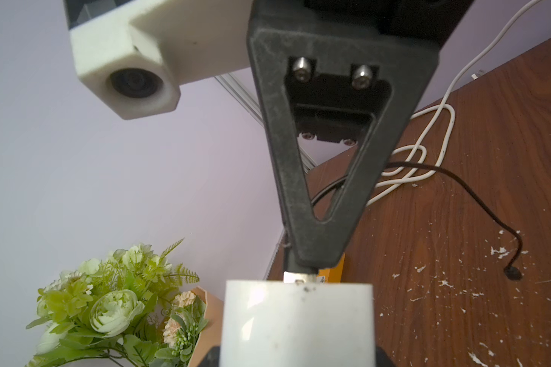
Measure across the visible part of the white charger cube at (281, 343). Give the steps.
Real size: about 4.6 cm
Opposite edges: (221, 343), (375, 343)
Size in the image = 375 - 221 = 154 px
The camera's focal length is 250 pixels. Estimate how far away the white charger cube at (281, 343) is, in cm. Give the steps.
Distance from the camera = focal length * real size / size in the image = 250 * 4.6 / 154 = 7.5 cm
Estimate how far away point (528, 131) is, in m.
0.350
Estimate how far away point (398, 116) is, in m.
0.088
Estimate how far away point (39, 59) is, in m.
0.448
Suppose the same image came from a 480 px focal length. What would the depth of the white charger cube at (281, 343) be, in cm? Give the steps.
Distance from the camera = focal length * real size / size in the image = 480 * 4.6 / 154 = 14.3 cm
